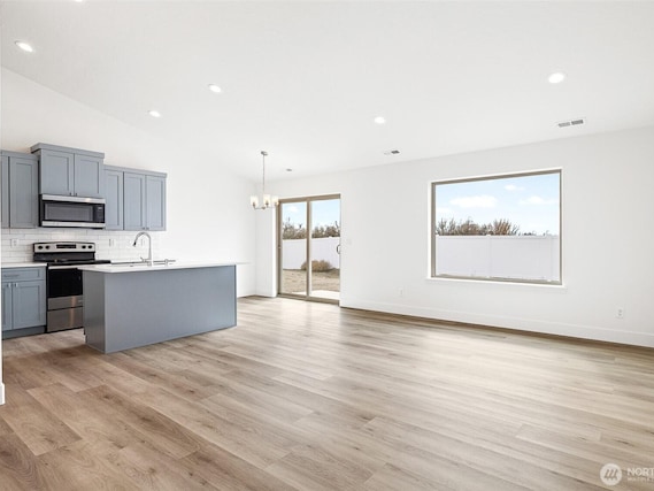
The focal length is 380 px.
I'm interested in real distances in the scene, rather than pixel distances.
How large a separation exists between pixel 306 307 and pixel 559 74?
200 inches

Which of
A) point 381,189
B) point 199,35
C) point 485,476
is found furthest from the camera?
point 381,189

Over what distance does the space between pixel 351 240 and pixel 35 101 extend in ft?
16.8

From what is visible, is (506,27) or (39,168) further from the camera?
(39,168)

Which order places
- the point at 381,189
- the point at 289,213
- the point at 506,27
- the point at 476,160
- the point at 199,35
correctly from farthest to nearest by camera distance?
the point at 289,213 > the point at 381,189 > the point at 476,160 > the point at 199,35 > the point at 506,27

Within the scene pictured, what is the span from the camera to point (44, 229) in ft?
17.9

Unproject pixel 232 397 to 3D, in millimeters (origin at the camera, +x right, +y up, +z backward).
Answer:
(-716, -1158, -2931)

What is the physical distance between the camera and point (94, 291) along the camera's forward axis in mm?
4317

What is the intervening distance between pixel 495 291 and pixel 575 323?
101 centimetres

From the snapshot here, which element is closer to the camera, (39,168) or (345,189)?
(39,168)

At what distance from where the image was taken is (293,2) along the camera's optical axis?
10.3ft

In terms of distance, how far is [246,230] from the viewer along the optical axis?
27.6 feet

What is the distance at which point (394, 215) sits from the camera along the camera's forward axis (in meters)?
6.30

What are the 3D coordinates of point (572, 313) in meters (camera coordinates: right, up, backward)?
(3.05, -0.84, -4.64)

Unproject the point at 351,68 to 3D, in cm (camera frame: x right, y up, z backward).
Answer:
(25, 179, -385)

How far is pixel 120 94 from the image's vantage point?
538cm

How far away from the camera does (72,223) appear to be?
5.37 metres

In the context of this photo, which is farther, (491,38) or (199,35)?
(199,35)

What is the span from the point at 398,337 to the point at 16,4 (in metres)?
5.32

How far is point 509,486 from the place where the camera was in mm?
1806

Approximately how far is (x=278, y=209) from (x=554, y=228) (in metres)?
5.34

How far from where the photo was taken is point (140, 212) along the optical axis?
6216 mm

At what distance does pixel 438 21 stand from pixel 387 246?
12.5ft
